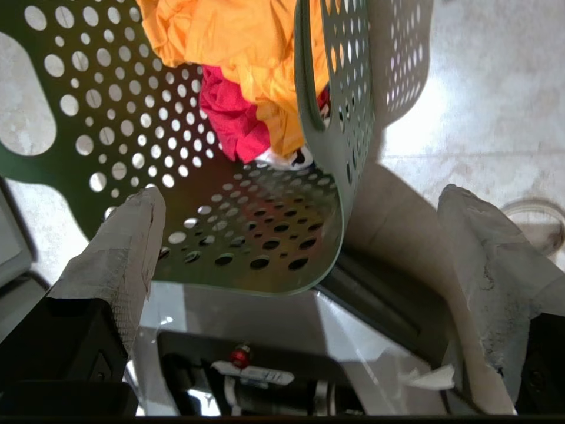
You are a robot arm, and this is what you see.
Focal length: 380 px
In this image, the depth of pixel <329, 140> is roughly 23.2 cm.
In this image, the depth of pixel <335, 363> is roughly 41.6 cm.
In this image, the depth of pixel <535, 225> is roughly 52.7 cm.
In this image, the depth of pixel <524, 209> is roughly 52.4 cm.
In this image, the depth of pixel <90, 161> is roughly 38.0 cm.
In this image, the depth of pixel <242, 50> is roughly 41.9 cm.
